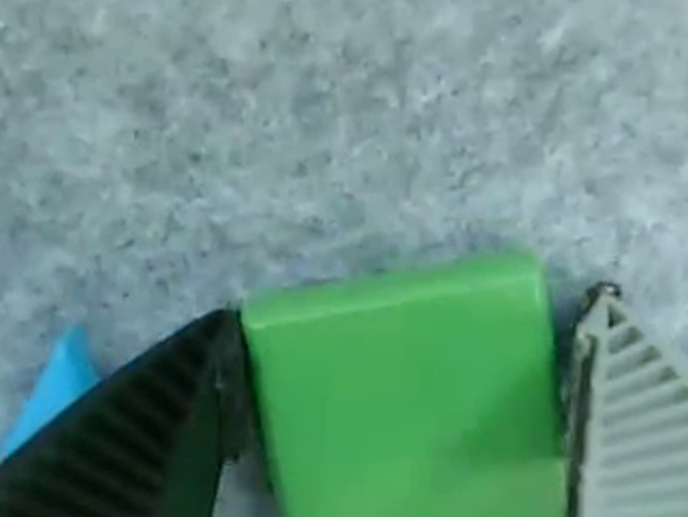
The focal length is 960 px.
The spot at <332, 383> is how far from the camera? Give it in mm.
The range from the camera to the spot at <332, 383> is 113 millimeters.
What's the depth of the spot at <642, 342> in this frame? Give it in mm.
The distance from the camera to the spot at <642, 342> is 110 millimeters.
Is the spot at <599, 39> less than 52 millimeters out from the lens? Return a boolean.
False
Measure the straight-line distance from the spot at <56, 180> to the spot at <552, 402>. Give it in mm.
The vector from the spot at <56, 180> to the spot at <552, 402> has a length of 65 millimeters.
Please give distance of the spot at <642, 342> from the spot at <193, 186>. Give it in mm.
A string stretched from the spot at <642, 342> to the spot at <193, 186> would measure 55 millimeters.
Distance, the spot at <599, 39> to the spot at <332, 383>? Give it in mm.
From the spot at <599, 39> to the spot at <332, 383> it is 52 millimeters.
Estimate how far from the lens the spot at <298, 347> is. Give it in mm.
The estimated depth of the spot at <298, 347> from the camera is 112 millimeters.
